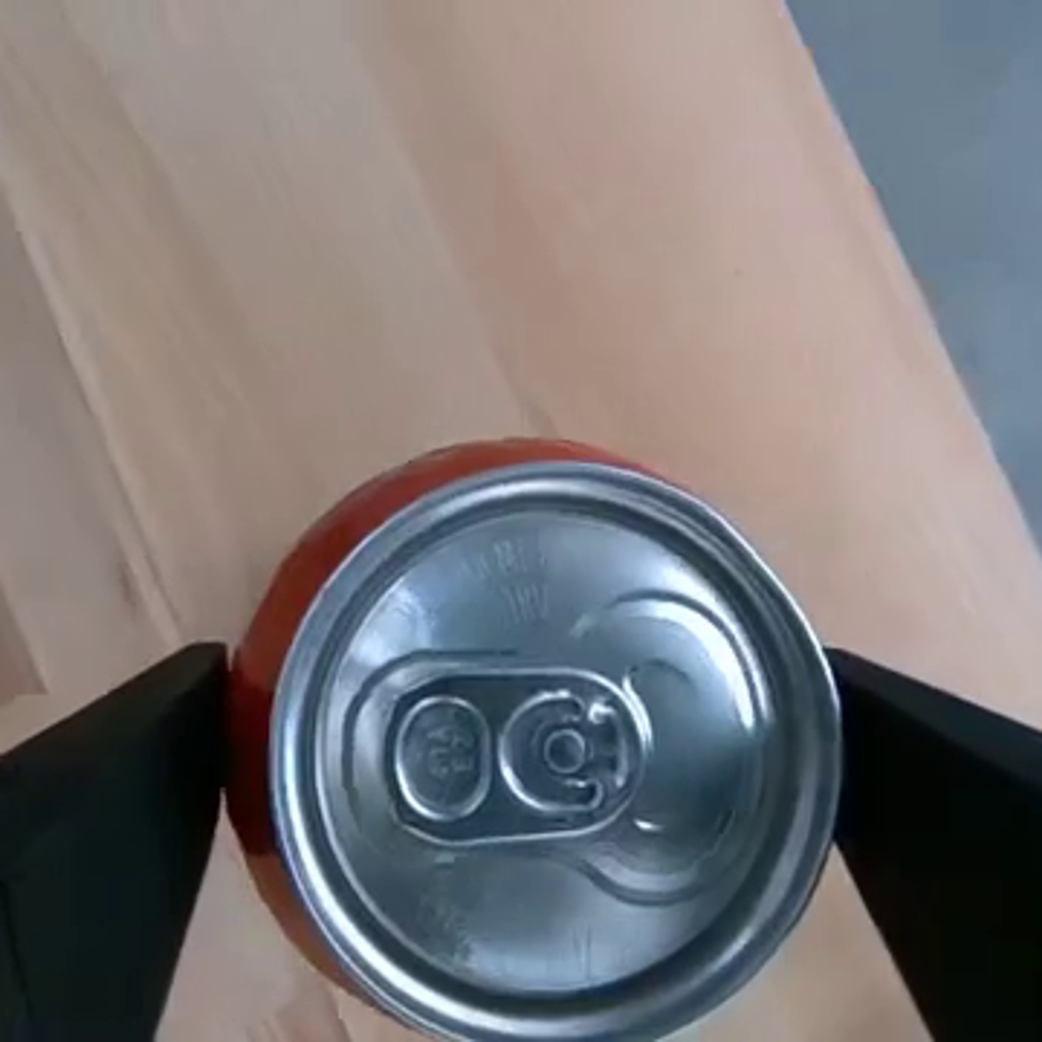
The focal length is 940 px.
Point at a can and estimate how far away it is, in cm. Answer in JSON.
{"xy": [531, 710], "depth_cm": 9.0}
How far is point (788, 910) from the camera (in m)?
0.090
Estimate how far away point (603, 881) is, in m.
0.089
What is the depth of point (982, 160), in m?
1.366
